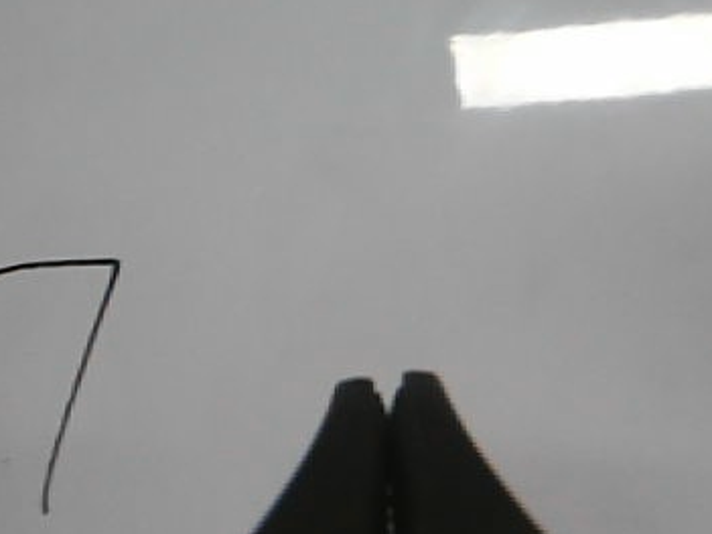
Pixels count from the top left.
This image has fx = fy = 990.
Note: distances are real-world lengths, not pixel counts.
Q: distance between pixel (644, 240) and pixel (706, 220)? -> about 2.2 cm
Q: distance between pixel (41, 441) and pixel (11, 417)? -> about 1.7 cm
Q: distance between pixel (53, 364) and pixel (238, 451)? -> about 8.5 cm
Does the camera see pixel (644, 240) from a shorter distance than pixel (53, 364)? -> yes
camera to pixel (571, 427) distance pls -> about 32.7 cm
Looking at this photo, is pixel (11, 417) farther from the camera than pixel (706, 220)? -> yes
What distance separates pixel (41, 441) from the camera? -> about 38.3 cm
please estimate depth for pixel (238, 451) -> about 35.9 cm
